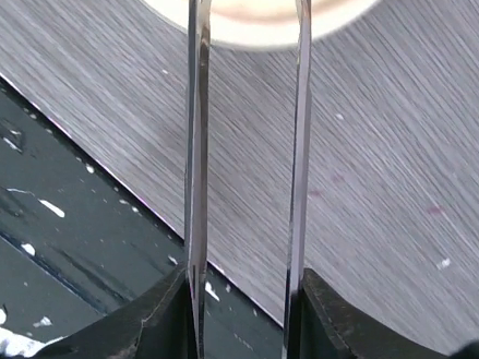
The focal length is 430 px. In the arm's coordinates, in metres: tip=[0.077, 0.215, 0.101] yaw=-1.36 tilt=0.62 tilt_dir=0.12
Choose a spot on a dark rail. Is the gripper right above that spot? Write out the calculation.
Dark rail: pixel (32, 182)
Going straight down, the gripper lands at: (237, 216)
Offset right in the picture ≈ -0.106 m
Offset up in the picture ≈ 0.020 m
Picture right, in the arm's axes = (cos(yaw), sin(yaw)) = (cos(-1.36), sin(-1.36)) = (0.209, -0.978)
Picture up, in the arm's axes = (-sin(yaw), cos(yaw)) = (0.978, 0.209)
Move = offset right × picture right + offset up × picture up = -0.106 × (0.209, -0.978) + 0.020 × (0.978, 0.209) = (-0.003, 0.108) m
Target = tip + move = (0.077, 0.215) + (-0.003, 0.108) = (0.074, 0.323) m
Length of the move = √((-0.003)² + 0.108²) = 0.108 m
Lined up (within 0.02 m)? 0.108 ≥ 0.02, so no
